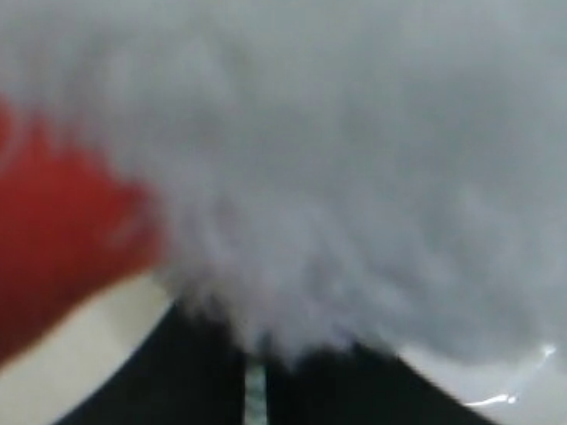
Would the surface at (375, 374) be farther from the viewpoint than the surface at (43, 407)? Yes or no? no
Distance of the surface at (204, 407) from the lens? Use inches. No need to be exact. Number only. 3
Distance between the surface at (338, 319) and the surface at (99, 324) please
Use inches. No need to be exact. Number only. 6
Let me know whether the surface at (338, 319) is farther from the camera than 7.1 inches. Yes or no? no
Compute the depth of the surface at (207, 245) in camera coordinates. Use inches. No need to be exact. Number only. 3
Tell me the distance from the viewpoint to the surface at (62, 365). Use inches. No need to be exact. Number only. 8
